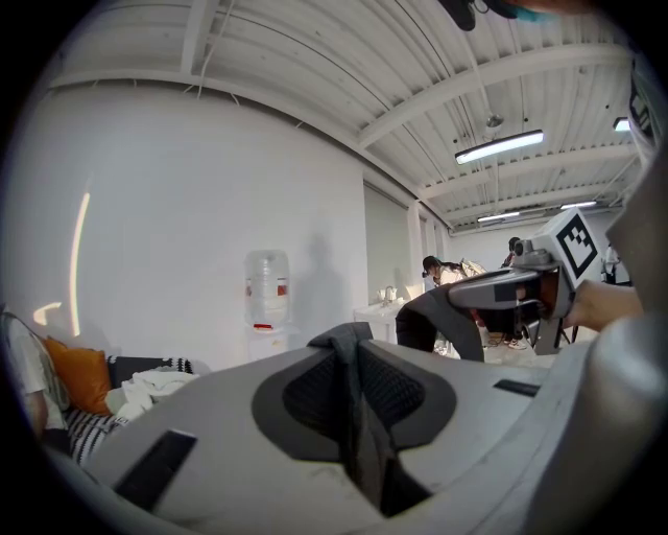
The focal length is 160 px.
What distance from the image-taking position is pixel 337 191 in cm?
155.6

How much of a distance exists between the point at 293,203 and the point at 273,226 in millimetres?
272

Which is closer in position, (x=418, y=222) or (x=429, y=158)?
(x=429, y=158)

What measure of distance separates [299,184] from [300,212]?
268 millimetres

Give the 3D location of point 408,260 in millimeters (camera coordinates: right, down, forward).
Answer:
(1230, -32, 2747)

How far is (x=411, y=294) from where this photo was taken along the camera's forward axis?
2605 millimetres

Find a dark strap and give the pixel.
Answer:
(360, 419)

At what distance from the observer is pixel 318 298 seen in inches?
51.13

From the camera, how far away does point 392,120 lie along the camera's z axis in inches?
47.45

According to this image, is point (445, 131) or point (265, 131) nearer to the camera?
point (265, 131)

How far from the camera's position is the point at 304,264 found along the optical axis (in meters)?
1.243

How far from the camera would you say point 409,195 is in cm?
271.3

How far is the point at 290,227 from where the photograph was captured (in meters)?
1.197

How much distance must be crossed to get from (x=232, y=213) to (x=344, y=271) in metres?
1.067

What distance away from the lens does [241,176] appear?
960mm

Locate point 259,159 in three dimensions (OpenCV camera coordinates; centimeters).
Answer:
(-65.8, -82.9, 104.5)

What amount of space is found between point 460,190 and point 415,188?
1.069m

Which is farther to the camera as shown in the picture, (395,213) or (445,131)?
(395,213)
